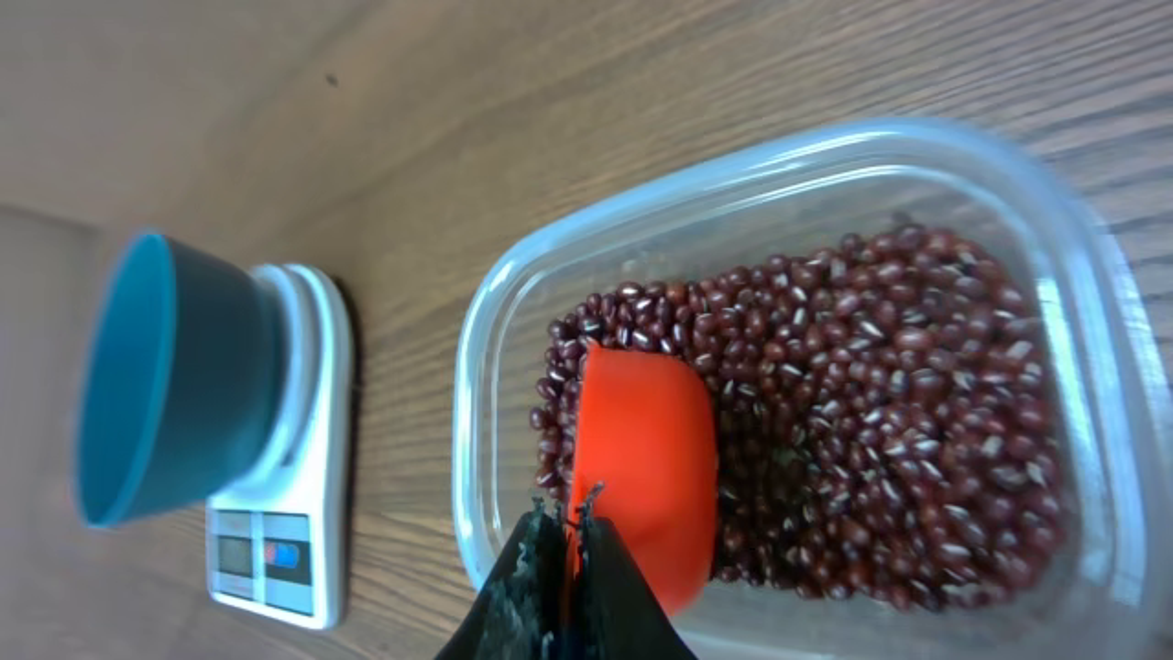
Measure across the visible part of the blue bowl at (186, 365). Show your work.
Real size ≈ 13.7 cm
Edge pixels: (154, 512), (209, 257)
Size in the image = √((209 - 154)² + (512 - 257)²) = 261 px
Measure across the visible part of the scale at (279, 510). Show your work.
Real size ≈ 21.2 cm
Edge pixels: (273, 617), (285, 267)
Size in the image = √((285 - 273)² + (617 - 267)²) = 350 px
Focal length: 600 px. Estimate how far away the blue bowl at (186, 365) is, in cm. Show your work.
Depth = focal length · real size / size in the image = 600 · 13.7 / 261 = 31.5 cm
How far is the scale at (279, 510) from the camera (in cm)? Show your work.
Depth = focal length · real size / size in the image = 600 · 21.2 / 350 = 36.3 cm
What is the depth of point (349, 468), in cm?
35.5
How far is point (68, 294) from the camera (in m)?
0.938
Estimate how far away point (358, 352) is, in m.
0.373
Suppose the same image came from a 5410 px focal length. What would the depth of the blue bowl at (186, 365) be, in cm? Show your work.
Depth = focal length · real size / size in the image = 5410 · 13.7 / 261 = 284.0 cm
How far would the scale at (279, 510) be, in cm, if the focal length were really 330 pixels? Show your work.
Depth = focal length · real size / size in the image = 330 · 21.2 / 350 = 20.0 cm
